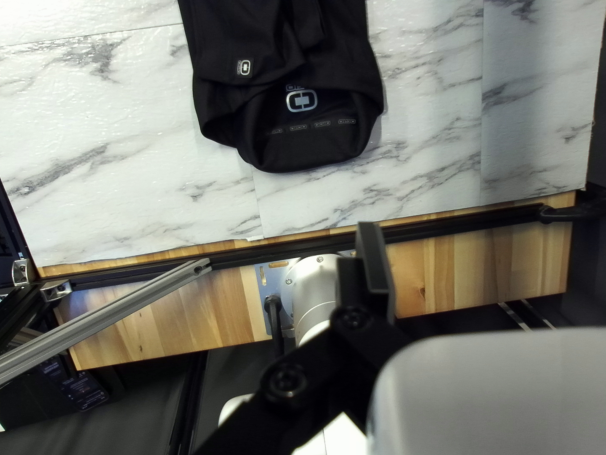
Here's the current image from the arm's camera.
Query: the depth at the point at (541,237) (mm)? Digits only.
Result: 646
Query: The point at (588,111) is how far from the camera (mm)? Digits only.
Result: 574
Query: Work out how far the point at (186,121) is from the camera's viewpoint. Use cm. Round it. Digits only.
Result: 55
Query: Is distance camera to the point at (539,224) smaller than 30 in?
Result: yes
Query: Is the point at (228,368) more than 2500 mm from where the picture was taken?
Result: no
